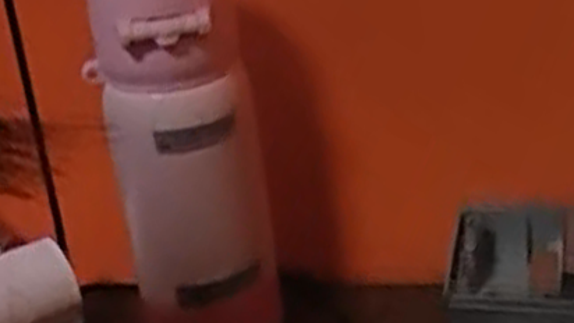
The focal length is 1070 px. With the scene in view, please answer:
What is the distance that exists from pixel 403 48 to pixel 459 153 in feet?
0.295

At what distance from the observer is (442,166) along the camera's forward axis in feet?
1.719

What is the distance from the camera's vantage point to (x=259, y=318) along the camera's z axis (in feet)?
1.828

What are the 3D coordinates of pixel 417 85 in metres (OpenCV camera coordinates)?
(0.055, -0.032, 0.454)

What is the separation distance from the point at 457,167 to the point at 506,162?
3.5 centimetres

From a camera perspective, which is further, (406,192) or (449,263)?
(449,263)

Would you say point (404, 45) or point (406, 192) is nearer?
point (404, 45)

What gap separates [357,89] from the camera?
1.687 feet

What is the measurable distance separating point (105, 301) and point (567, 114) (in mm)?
304

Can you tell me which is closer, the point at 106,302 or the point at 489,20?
the point at 489,20

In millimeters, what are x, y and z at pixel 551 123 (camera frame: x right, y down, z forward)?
(105, -15, 423)

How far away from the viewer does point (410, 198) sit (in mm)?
577

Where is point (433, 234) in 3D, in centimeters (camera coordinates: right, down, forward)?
(8.3, 4.2, 60.7)

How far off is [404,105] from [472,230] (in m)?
0.138

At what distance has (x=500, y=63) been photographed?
383 mm

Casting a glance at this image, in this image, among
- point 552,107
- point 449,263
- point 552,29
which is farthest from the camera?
point 449,263

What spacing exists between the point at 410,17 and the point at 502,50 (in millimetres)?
46

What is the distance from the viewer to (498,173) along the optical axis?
508 millimetres

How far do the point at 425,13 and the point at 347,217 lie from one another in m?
0.273

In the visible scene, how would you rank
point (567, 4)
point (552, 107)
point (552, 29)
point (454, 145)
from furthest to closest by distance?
point (454, 145)
point (552, 107)
point (552, 29)
point (567, 4)

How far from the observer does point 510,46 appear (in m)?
0.359

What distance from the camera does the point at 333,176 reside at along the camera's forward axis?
625 mm

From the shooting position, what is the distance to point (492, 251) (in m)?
0.606
